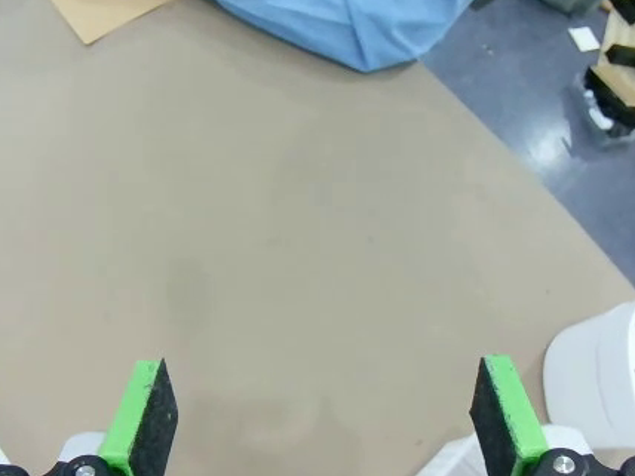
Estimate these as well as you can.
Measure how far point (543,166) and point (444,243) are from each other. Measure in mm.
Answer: 1333 mm
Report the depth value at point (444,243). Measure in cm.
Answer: 52.6 cm
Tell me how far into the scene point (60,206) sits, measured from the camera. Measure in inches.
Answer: 18.7 in
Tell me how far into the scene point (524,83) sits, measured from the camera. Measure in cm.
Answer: 178.3 cm
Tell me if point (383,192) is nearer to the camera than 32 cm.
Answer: no
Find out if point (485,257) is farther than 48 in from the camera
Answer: no
